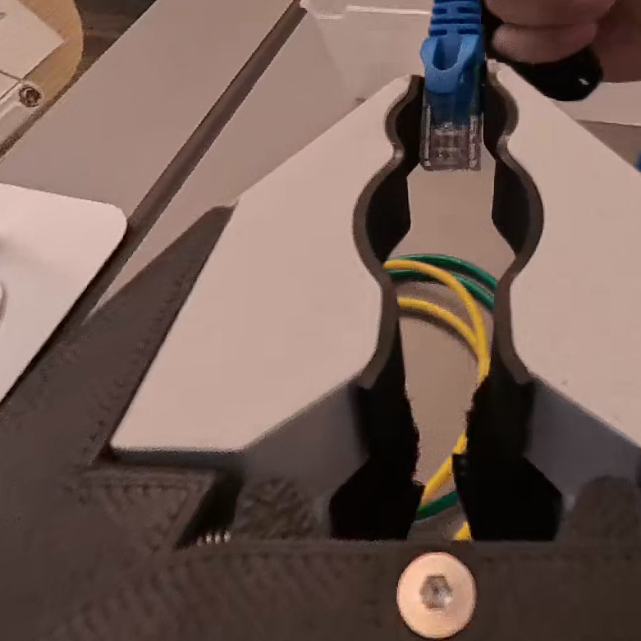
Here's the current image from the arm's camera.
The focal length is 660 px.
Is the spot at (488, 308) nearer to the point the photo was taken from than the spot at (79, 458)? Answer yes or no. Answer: No.
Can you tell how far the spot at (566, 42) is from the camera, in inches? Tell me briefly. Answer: The depth is 8.5 inches.
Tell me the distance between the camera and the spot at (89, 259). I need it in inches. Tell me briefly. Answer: Around 20.0 inches.
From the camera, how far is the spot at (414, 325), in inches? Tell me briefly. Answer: The spot at (414, 325) sits about 16.2 inches away.
